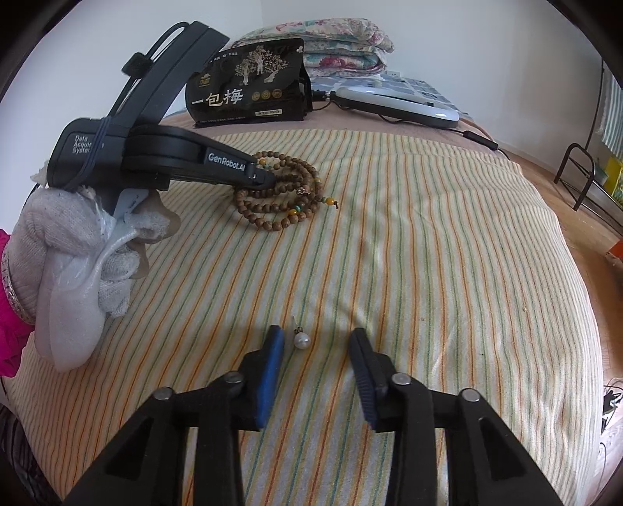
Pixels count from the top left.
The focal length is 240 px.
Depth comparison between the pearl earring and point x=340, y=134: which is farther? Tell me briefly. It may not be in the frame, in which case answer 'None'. Point x=340, y=134 is the more distant one.
